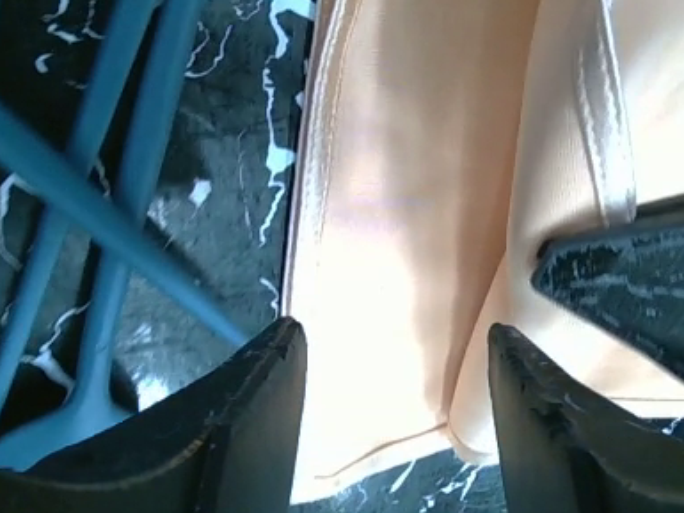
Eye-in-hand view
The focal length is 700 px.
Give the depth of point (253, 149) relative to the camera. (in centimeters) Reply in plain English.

The camera is separated from point (253, 149) by 17.0 centimeters.

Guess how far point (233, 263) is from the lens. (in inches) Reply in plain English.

In this image, the depth of point (233, 263) is roughly 7.3 inches.

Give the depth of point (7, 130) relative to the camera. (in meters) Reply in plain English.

The distance between the lens and point (7, 130) is 0.134 meters.

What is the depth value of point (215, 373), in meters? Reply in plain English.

The distance between the lens and point (215, 373) is 0.109 meters.

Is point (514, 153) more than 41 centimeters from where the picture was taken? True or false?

False.

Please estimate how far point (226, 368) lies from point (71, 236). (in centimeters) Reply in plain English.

From point (226, 368) to point (71, 236) it is 6.9 centimeters.

